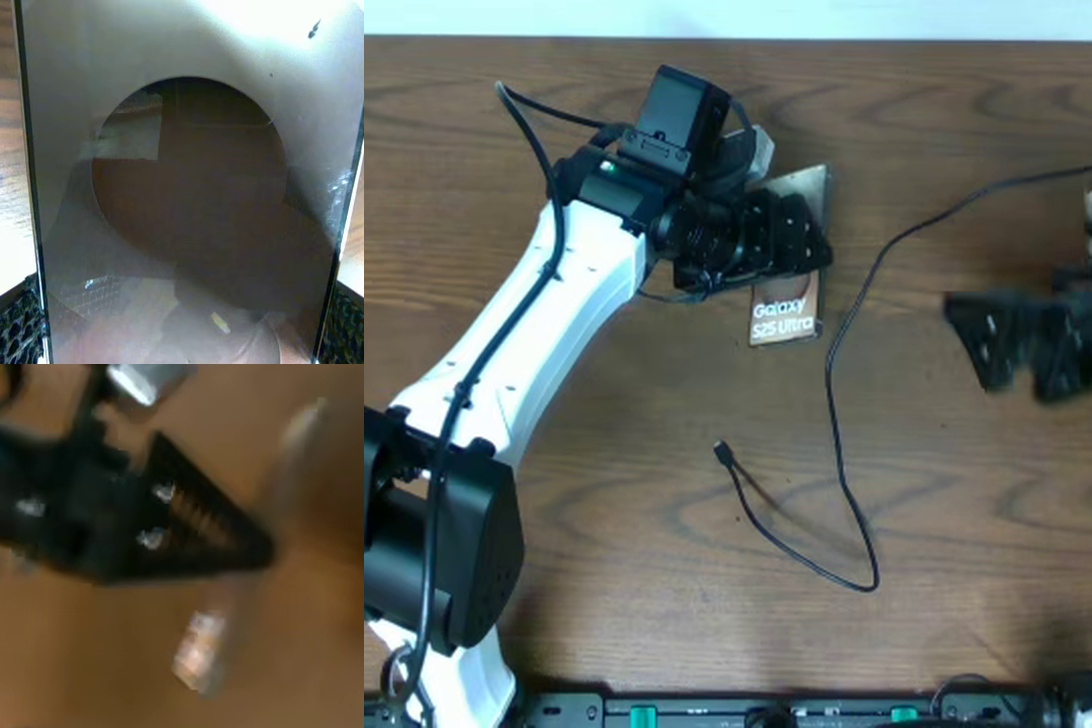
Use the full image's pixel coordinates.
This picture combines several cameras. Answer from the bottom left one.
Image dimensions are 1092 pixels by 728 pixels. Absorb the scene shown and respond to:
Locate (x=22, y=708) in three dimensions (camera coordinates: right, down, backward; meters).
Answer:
(-0.156, 0.165, -0.585)

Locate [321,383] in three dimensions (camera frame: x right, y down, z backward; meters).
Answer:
(0.144, -0.168, -0.543)

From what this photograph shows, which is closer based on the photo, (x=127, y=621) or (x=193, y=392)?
(x=127, y=621)

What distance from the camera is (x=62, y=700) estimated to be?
0.56 m

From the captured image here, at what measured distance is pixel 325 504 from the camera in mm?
475

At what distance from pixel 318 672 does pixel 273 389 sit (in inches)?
12.51

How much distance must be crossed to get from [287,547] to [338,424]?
0.13 m

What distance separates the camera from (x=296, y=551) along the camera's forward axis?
471mm

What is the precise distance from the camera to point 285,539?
48.5cm

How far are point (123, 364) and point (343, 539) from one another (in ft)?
0.85

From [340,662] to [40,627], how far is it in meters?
0.35

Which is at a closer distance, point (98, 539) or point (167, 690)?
point (98, 539)

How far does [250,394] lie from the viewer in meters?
0.60

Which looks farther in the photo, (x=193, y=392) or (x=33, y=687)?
(x=193, y=392)

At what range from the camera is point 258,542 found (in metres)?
0.24

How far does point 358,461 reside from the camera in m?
0.47

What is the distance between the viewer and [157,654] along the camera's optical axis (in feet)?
1.68
